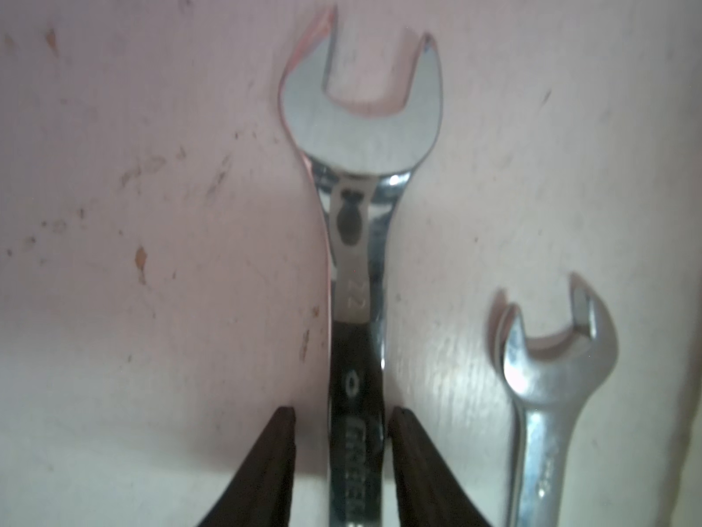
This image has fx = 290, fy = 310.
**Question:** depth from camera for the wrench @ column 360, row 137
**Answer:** 8.1 cm

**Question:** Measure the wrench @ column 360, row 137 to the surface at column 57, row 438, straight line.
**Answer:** 13.9 cm

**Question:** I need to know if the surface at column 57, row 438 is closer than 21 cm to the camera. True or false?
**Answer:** true

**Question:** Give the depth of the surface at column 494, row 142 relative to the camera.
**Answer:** 8.6 cm

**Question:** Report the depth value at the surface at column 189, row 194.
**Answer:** 8.8 cm

